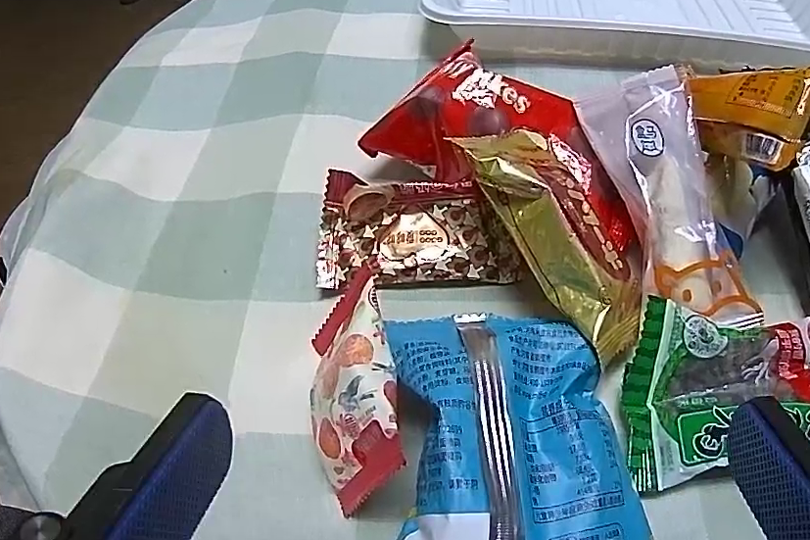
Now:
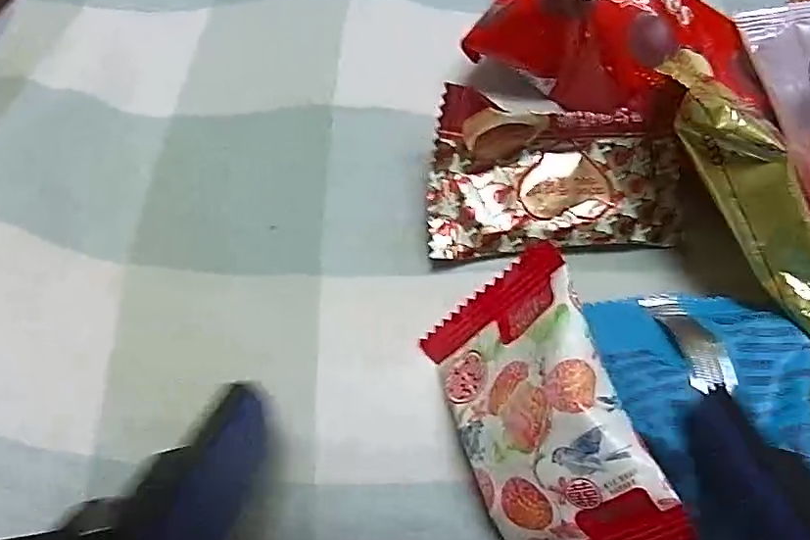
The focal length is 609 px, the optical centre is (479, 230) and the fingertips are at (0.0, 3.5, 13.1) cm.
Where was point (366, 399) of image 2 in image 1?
[262, 379]
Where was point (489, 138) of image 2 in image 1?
[357, 205]
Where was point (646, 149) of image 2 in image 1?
[476, 207]
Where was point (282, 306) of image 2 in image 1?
[222, 318]
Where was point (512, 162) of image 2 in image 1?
[377, 221]
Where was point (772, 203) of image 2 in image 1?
[545, 231]
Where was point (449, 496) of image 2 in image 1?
[303, 444]
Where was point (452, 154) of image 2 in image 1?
[337, 218]
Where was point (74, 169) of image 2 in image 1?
[106, 231]
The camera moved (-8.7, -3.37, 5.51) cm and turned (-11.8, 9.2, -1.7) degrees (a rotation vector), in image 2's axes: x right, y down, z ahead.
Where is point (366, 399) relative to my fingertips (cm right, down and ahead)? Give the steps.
Match in image 1: (262, 379)
Lens distortion: too large to triangulate
Estimated depth ≈ 14.8 cm
Right of the camera ≈ -2.8 cm
Down from the camera ≈ 4.3 cm
From the fingertips = (right, down, depth) - fingertips = (-2.8, 4.3, 14.8) - (0.0, 3.5, 13.1) = (-2.8, 0.8, 1.7) cm
Between the fingers? no
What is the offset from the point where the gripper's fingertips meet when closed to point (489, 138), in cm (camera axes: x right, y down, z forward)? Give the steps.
Match in image 1: (357, 205)
Lens distortion: small
With the camera's turn undone = (357, 205) rotated by (11.8, -9.2, 1.7) degrees = (248, 66)
Parallax in x = 248 - 489 = -241 px
Pixels from centre = 248 - 479 = -231 px
Depth = (focal length × move right - pixels from centre × move ahead) / parallax = (609 × (-8.7) - (-231) × 5.51) / (-241) = (-5298.3 - (-1272.81)) / (-241) = -4025.49 / (-241) = 16.7 cm
Right of the camera = (x - centre x) × depth / focal length = (489 - 479) × 16.7 / 609 = 0.3 cm
Down from the camera = (y - centre y) × depth / focal length = (138 - 230) × 16.7 / 609 = -2.5 cm
From the fingertips = (right, down, depth) - fingertips = (0.3, -2.5, 16.7) - (0.0, 3.5, 13.1) = (0.3, -6.0, 3.6) cm
Between the fingers? no
